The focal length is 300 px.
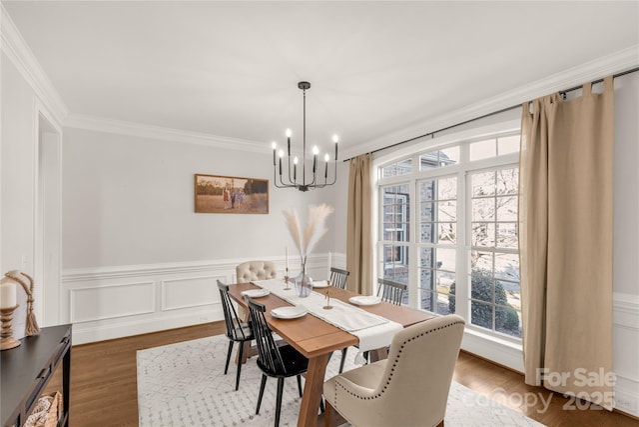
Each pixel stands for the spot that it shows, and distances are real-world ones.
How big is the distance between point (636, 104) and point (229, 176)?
4.32 meters

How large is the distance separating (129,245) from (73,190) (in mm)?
870

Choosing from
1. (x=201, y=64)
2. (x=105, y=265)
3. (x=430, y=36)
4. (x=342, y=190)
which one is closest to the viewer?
(x=430, y=36)

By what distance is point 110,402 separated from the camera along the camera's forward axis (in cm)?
241

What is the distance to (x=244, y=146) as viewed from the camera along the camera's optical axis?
4594 millimetres

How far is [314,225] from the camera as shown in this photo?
2469mm

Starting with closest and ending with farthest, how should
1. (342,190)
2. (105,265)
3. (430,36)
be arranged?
(430,36) → (105,265) → (342,190)

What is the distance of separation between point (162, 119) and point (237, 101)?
1.18 m

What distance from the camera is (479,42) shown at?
6.76 ft

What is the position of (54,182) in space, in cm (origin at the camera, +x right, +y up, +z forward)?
(-295, 34, 337)

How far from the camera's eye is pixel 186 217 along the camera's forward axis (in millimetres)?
4188

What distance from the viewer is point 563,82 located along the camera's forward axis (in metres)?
2.51

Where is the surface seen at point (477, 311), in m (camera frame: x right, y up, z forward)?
(1.75, -1.08, 3.36)

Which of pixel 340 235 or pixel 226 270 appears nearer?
pixel 226 270

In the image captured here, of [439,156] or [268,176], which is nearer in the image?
[439,156]

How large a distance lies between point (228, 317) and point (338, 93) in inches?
89.0

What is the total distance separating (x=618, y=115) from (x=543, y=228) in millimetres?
986

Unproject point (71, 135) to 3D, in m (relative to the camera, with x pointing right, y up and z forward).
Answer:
(-2.89, 0.91, 3.53)

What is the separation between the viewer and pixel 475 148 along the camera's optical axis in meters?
3.38

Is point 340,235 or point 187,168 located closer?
point 187,168

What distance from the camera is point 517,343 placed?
2.98 metres

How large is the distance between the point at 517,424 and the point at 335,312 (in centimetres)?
149

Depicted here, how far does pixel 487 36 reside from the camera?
200cm
